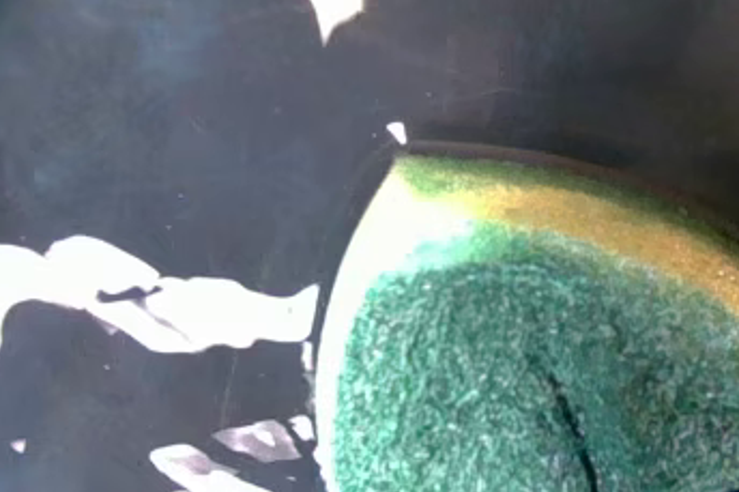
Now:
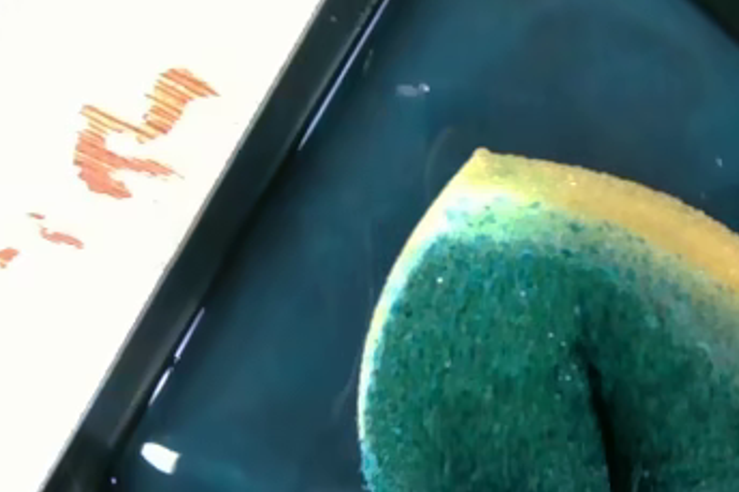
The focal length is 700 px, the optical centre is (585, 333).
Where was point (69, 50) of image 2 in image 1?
out of view
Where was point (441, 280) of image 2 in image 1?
moved
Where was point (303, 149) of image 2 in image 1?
out of view
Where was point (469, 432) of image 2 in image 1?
moved
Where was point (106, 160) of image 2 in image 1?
out of view
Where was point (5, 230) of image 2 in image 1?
out of view
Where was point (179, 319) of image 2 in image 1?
out of view
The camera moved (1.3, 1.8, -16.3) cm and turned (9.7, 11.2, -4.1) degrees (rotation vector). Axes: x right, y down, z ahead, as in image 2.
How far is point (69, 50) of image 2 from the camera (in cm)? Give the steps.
Match in image 1: out of view, so can't triangulate
Depth by eye: about 20.3 cm
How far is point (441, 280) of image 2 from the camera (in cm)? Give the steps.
Match in image 1: it moved, so can't triangulate
Depth by eye: about 6.3 cm
